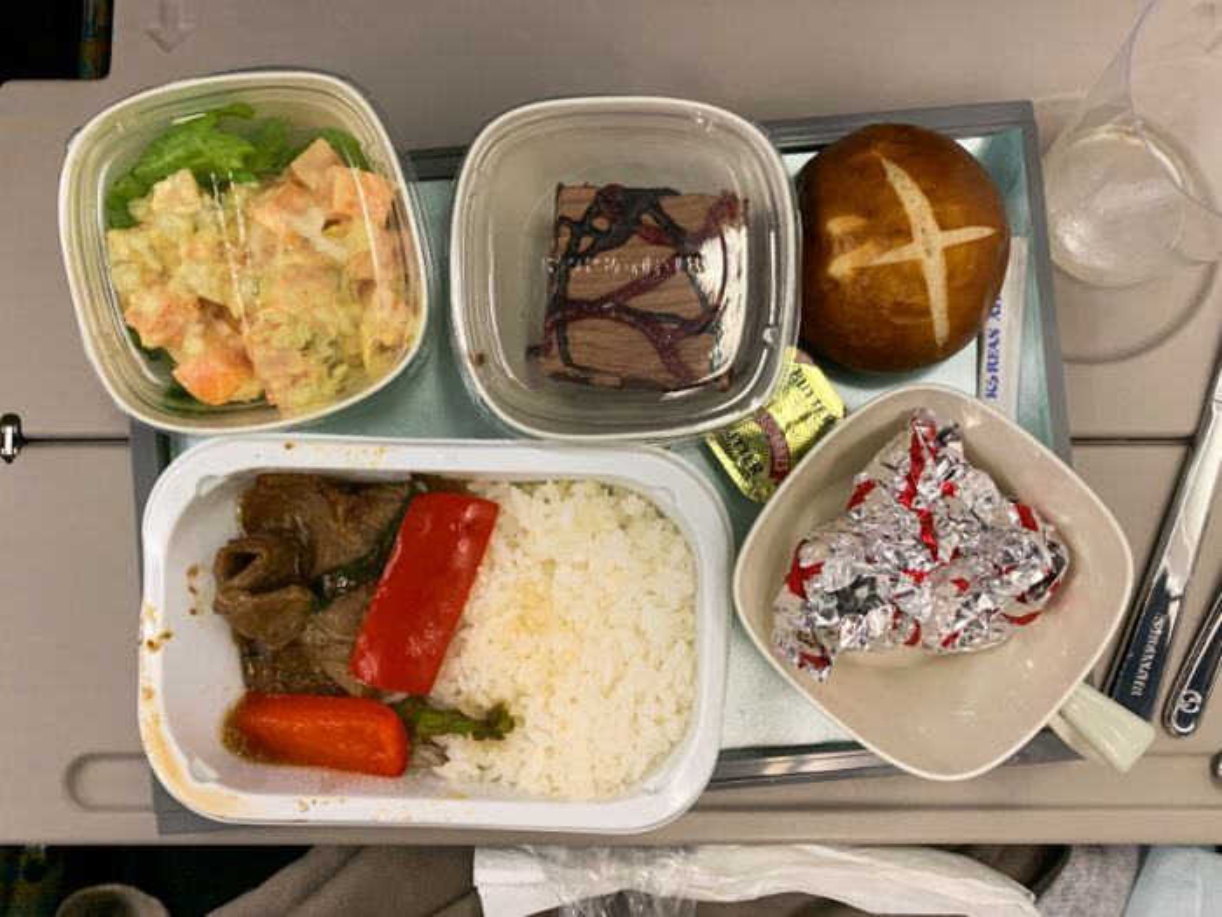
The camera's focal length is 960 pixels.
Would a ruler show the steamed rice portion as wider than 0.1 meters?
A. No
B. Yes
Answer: A
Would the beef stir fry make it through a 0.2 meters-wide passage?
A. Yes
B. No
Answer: A
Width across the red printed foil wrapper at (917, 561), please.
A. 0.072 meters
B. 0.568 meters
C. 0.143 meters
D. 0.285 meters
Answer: A
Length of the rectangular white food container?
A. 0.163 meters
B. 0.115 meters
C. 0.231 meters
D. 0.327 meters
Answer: A
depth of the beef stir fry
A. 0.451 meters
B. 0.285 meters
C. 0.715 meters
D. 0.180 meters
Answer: B
